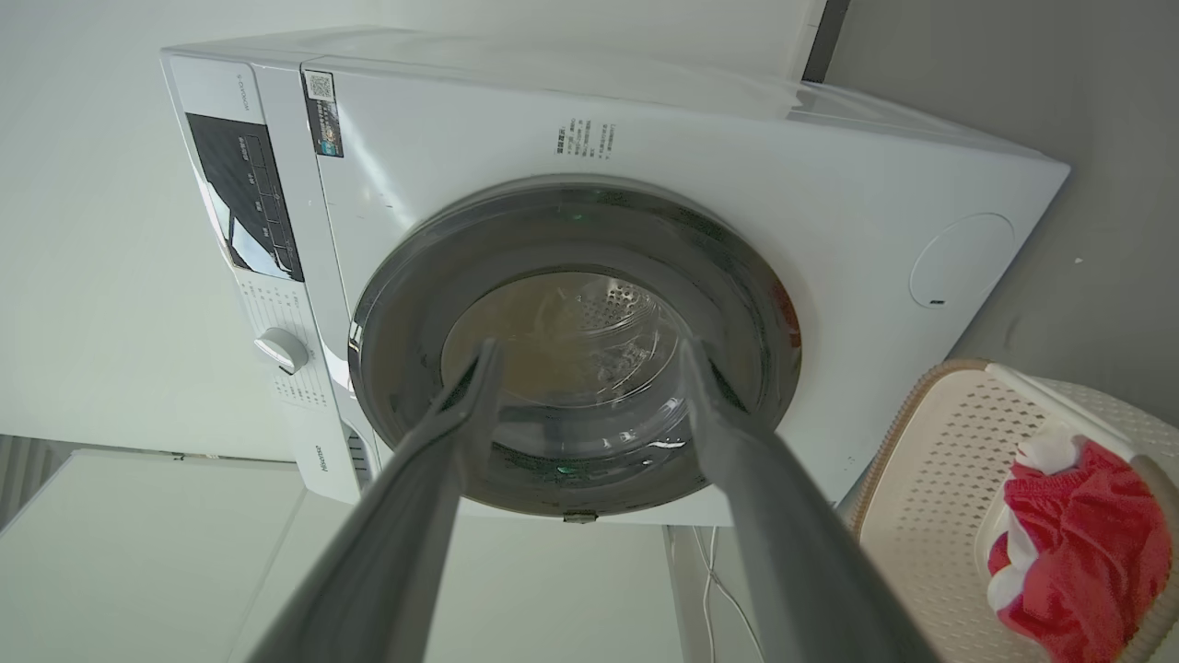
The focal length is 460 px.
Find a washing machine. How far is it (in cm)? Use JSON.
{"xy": [587, 203], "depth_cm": 36.5}
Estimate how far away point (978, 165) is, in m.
0.408
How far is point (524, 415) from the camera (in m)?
0.643
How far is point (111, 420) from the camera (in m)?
1.662
